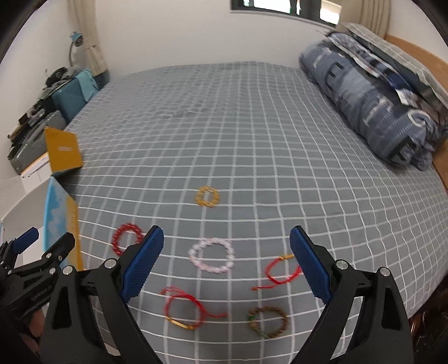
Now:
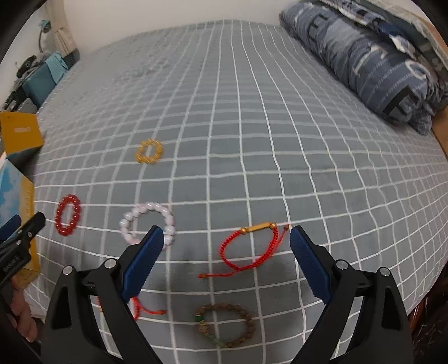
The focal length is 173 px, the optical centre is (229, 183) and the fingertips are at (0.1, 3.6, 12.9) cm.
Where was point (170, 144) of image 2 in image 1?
[224, 192]
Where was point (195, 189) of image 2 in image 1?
[247, 229]
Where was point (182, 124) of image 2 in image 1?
[231, 175]
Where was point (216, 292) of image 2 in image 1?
[263, 299]
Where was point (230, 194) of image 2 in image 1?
[271, 233]
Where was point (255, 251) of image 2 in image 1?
[289, 271]
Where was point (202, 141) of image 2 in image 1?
[249, 191]
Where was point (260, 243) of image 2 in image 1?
[292, 266]
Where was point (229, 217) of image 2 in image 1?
[272, 249]
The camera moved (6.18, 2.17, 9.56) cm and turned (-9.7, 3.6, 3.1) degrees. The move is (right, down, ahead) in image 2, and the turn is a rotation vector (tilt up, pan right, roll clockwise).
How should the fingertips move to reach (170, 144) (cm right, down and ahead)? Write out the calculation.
Match in image 1: (224, 192)
Lens distortion: too large to triangulate
Depth by eye: about 26.1 cm
Right of the camera: about -9.4 cm
Down from the camera: about -6.3 cm
From the fingertips = (right, down, depth) - fingertips = (-9.4, -6.3, 26.1) - (0.1, 3.6, 12.9) = (-9.5, -9.9, 13.2) cm
Would closing now pinch that exact spot? no
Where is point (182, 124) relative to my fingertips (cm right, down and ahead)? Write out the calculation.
Match in image 1: (231, 175)
Lens distortion: too large to triangulate
Depth by eye: about 28.6 cm
Right of the camera: about -8.3 cm
Down from the camera: about -10.4 cm
From the fingertips = (right, down, depth) - fingertips = (-8.3, -10.4, 28.6) - (0.1, 3.6, 12.9) = (-8.4, -14.0, 15.7) cm
Would closing now pinch that exact spot? no
